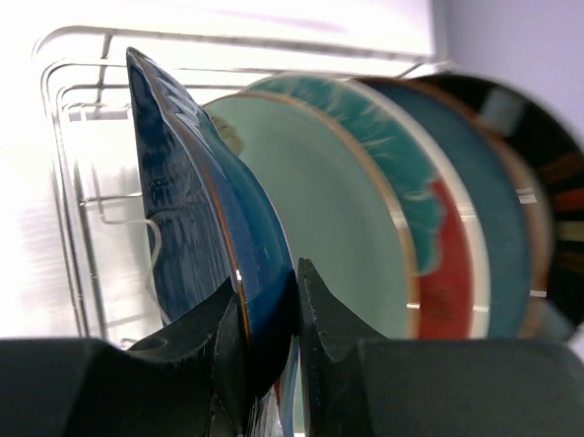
### Tell me the distance from the viewpoint to the point at (x=471, y=27).
about 20.0in

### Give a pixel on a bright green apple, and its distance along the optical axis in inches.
The camera can't see the bright green apple from here.

